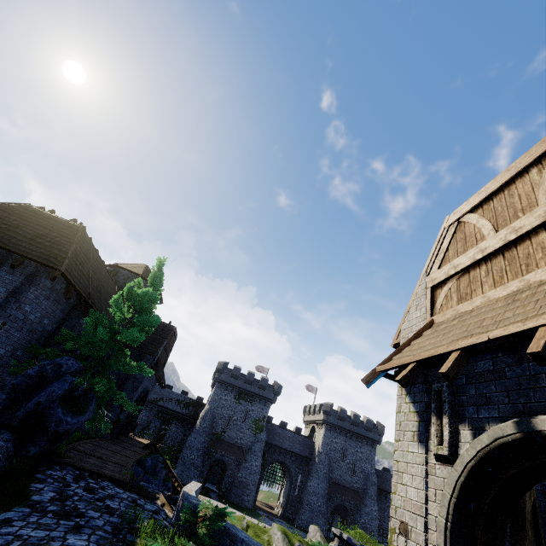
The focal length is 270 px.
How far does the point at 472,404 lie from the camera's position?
15.1ft

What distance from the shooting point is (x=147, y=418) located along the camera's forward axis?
43406mm

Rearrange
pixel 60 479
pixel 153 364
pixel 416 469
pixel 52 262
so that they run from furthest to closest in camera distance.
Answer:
1. pixel 153 364
2. pixel 52 262
3. pixel 60 479
4. pixel 416 469

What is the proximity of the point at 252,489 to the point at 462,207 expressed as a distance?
155 ft

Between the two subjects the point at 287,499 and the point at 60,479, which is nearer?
the point at 60,479

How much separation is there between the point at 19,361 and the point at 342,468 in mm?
48223

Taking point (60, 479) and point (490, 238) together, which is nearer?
point (490, 238)

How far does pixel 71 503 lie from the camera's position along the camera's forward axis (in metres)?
7.29

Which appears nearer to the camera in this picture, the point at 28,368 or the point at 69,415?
the point at 69,415

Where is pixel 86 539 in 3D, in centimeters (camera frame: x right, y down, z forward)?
(-393, 562, 576)

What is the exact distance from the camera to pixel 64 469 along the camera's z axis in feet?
30.6

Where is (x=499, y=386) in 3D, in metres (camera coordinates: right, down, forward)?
(3.55, 1.79, 4.28)

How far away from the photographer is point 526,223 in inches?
194

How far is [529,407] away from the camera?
378 centimetres

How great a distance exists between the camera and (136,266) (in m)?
26.2

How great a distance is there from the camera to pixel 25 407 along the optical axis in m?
8.73

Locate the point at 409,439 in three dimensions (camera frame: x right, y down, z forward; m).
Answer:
(2.76, 3.36, 5.51)

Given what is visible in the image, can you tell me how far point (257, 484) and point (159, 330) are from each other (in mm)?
32316

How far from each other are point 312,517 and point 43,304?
46.5 metres

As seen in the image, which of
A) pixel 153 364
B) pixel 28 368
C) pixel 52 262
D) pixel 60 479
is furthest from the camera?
pixel 153 364

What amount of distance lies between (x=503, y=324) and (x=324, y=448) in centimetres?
4994

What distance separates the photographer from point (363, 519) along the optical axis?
1610 inches

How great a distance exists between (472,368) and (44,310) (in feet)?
49.7
